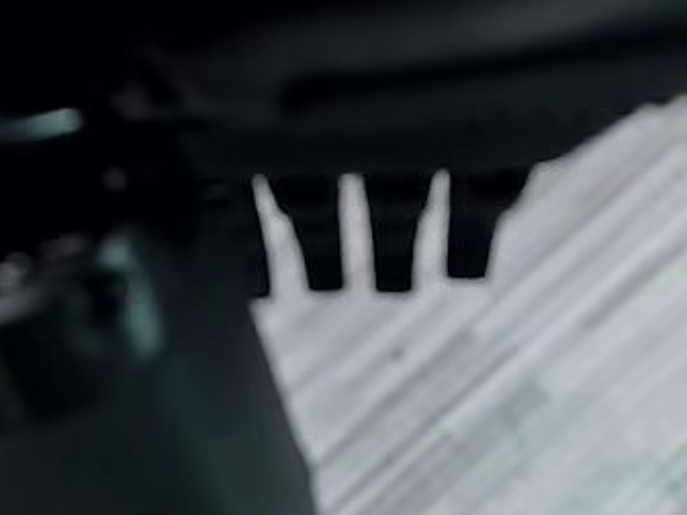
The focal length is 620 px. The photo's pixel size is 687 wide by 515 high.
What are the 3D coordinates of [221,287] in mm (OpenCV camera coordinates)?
(-16, 4, 83)

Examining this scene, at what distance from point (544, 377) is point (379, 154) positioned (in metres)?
0.614

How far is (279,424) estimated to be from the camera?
9.6cm

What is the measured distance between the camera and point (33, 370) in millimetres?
66

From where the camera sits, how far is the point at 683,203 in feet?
2.151

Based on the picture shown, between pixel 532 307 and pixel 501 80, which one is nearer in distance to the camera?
pixel 501 80

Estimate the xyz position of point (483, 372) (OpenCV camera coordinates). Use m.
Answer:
(0.154, 0.127, 0.663)

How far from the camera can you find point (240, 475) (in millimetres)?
86

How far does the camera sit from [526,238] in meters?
0.723

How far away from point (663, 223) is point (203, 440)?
2.248 feet

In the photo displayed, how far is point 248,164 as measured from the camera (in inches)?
2.88

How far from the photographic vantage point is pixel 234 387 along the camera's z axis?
0.084 meters

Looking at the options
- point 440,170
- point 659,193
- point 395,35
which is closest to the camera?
point 395,35

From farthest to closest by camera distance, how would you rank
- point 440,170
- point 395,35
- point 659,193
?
point 659,193, point 440,170, point 395,35

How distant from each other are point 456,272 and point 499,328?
0.571 metres

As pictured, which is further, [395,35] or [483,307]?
[483,307]

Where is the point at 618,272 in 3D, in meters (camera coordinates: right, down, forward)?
(0.298, 0.017, 0.651)

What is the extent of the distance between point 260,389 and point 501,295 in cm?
63.8

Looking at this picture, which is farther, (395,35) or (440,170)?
(440,170)

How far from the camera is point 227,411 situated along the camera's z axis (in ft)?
0.273

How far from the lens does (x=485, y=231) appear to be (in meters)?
0.119

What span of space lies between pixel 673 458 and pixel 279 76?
60.8 centimetres
